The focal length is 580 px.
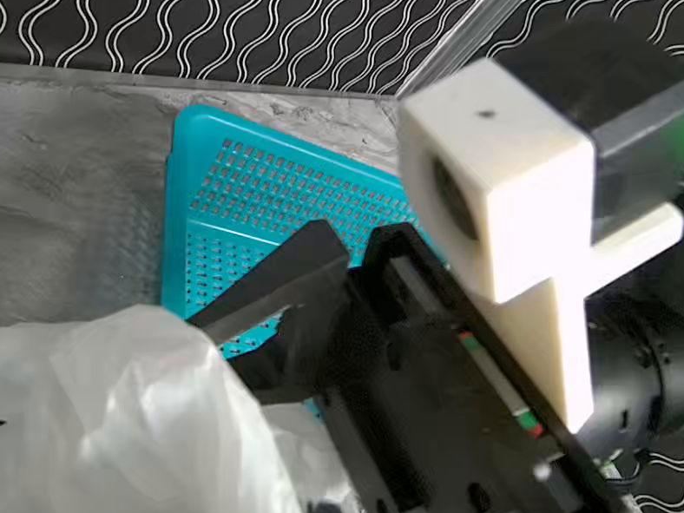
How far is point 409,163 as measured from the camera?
0.104 meters

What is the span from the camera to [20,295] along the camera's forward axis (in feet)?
1.342

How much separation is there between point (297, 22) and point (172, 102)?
7.26 inches

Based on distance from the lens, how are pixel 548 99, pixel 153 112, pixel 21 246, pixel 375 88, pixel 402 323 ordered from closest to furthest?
pixel 548 99 < pixel 402 323 < pixel 21 246 < pixel 153 112 < pixel 375 88

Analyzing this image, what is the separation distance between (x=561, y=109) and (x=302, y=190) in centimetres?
46.0

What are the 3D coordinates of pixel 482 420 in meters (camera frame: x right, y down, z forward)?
(0.033, 0.035, 0.142)

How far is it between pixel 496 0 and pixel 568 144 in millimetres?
820

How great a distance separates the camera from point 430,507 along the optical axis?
0.159 m

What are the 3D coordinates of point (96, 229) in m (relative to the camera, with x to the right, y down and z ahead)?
(-0.204, -0.023, 0.472)

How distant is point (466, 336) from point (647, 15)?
713 mm

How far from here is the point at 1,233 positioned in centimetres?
42.1

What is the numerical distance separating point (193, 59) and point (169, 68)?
0.093ft

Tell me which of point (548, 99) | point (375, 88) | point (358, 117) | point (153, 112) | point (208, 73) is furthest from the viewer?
point (375, 88)

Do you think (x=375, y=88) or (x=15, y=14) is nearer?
(x=15, y=14)

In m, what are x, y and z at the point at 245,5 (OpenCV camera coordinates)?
(-0.105, -0.254, 0.605)

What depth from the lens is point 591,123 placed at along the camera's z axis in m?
0.090

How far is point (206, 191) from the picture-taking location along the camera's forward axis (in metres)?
0.502

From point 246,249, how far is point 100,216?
0.434ft

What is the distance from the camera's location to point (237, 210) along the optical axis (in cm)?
52.9

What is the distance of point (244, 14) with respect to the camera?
24.19 inches

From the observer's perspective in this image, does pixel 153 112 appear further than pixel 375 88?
No

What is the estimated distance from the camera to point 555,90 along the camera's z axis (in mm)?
95

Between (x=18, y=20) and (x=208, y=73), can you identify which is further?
(x=208, y=73)
